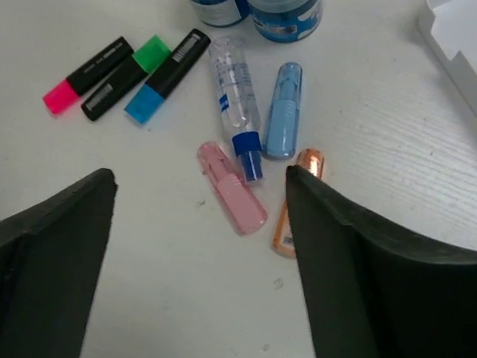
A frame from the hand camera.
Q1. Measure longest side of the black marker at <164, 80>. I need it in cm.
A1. It's about 10.4 cm long.

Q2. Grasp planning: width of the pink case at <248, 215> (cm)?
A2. The pink case at <248, 215>: about 2.4 cm.

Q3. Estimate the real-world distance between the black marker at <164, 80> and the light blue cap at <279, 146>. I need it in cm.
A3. Just about 12.7 cm.

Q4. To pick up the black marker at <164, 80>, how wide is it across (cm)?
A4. Something like 2.5 cm.

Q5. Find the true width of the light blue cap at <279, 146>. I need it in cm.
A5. 2.5 cm or so.

